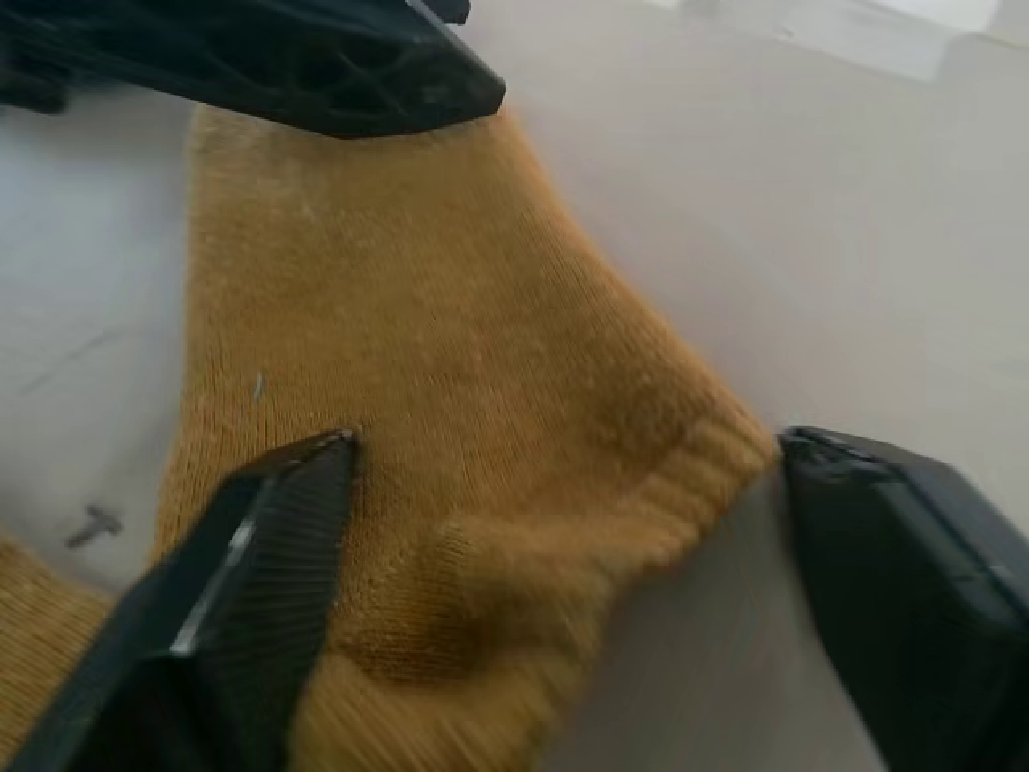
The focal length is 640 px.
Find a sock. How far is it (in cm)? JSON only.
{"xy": [405, 293], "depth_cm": 11.6}
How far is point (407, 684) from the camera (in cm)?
7.8
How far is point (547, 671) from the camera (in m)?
0.07
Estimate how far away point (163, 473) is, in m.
0.10
